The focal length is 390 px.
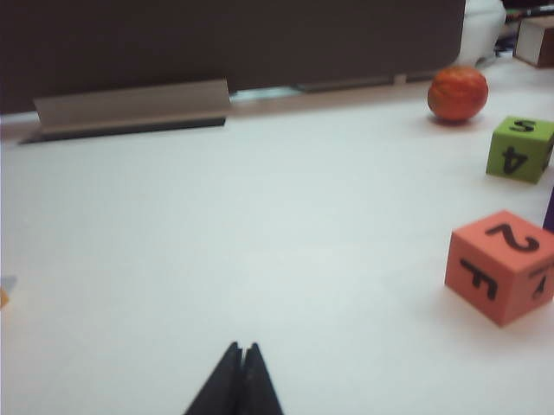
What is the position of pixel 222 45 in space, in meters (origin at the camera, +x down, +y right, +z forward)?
(-0.285, -0.104, 0.698)

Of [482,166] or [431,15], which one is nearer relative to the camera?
[482,166]

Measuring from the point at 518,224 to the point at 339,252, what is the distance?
0.137m

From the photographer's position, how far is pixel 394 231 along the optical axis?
0.364 m

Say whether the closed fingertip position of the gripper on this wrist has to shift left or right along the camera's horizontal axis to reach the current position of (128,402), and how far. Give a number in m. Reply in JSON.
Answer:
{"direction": "left", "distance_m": 0.087}

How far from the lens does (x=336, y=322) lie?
280 millimetres

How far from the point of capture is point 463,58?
73.3cm

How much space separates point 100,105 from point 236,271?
55.2 centimetres

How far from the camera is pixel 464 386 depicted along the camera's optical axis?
23.0cm

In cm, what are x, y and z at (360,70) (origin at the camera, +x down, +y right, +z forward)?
(-24.9, 14.4, 72.3)

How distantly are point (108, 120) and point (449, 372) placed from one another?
71.6 centimetres

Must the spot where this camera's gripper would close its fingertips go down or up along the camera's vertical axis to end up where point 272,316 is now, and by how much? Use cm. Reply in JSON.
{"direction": "down", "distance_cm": 4.5}

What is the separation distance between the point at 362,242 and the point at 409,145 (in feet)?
0.710

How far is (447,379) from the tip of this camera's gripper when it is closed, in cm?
18.8

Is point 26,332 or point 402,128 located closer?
point 26,332

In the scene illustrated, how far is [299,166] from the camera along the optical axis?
0.497m

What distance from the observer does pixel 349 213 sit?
396 mm

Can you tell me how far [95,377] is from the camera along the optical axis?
26.4cm

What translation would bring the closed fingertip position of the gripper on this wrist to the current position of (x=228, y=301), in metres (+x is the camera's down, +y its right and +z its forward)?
(0.038, -0.033, 0.215)

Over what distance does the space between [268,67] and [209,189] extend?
348 millimetres

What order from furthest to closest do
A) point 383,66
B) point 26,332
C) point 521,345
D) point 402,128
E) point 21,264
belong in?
1. point 383,66
2. point 402,128
3. point 21,264
4. point 26,332
5. point 521,345

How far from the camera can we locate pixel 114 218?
441 millimetres

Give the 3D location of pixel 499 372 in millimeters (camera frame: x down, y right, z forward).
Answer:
(99, 129, 235)

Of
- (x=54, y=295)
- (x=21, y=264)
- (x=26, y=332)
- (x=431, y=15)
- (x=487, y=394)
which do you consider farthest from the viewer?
(x=431, y=15)

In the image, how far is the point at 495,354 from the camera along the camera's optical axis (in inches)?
9.67

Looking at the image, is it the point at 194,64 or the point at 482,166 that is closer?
the point at 482,166

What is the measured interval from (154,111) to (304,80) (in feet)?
0.936
